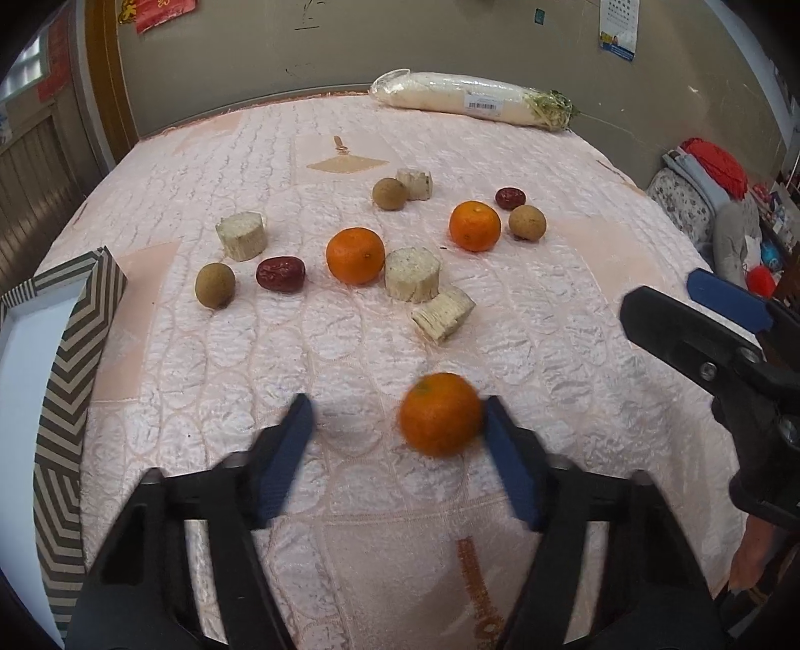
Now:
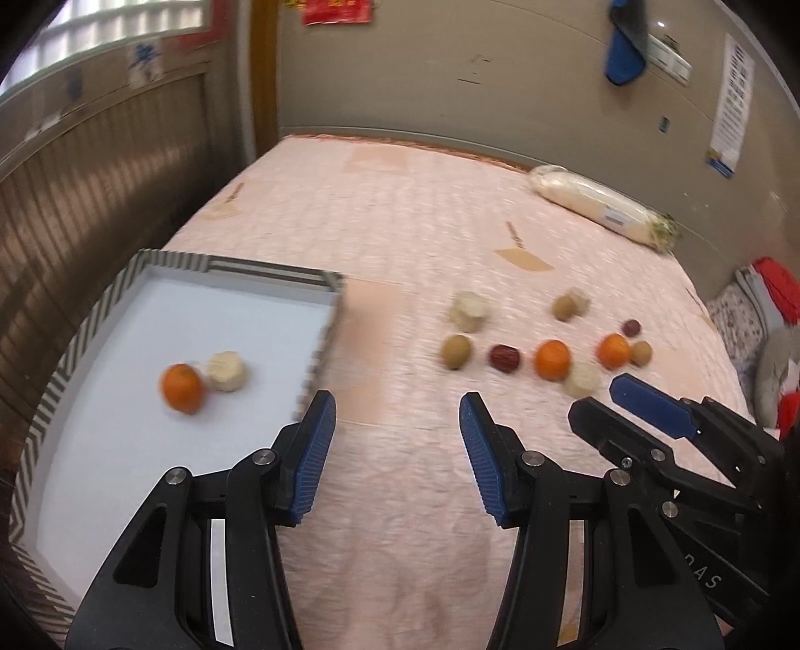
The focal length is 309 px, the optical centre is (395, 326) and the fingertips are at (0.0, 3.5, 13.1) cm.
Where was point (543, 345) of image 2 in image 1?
[331, 240]
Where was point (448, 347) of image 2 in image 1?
[198, 283]
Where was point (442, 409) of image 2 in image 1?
[196, 361]
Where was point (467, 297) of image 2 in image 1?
[235, 219]
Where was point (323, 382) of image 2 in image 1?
[97, 365]
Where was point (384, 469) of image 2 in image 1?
[140, 451]
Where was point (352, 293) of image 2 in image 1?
[135, 265]
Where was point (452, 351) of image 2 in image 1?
[203, 287]
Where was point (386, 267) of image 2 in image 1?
[176, 225]
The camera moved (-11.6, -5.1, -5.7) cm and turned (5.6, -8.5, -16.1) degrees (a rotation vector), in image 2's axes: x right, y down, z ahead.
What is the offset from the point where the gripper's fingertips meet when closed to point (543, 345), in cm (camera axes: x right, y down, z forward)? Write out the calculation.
In image 1: (331, 240)
Lens distortion: too large to triangulate
Depth by eye ≈ 22.6 cm
Right of the camera ≈ 11.8 cm
Down from the camera ≈ 1.5 cm
From the fingertips = (right, down, depth) - fingertips = (11.8, 1.5, 22.6) - (0.0, 3.5, 13.1) = (11.8, -2.0, 9.5) cm
Is that point where the fingertips would close? no
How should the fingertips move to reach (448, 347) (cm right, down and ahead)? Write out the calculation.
In image 1: (198, 283)
Lens distortion: too large to triangulate
Depth by eye ≈ 21.9 cm
Right of the camera = (x - centre x) * depth / focal length = (448 - 395) * 21.9 / 309 = 3.8 cm
Down from the camera = (y - centre y) * depth / focal length = (347 - 326) * 21.9 / 309 = 1.5 cm
From the fingertips = (right, down, depth) - fingertips = (3.8, 1.5, 21.9) - (0.0, 3.5, 13.1) = (3.8, -2.0, 8.8) cm
Is that point where the fingertips would close? no
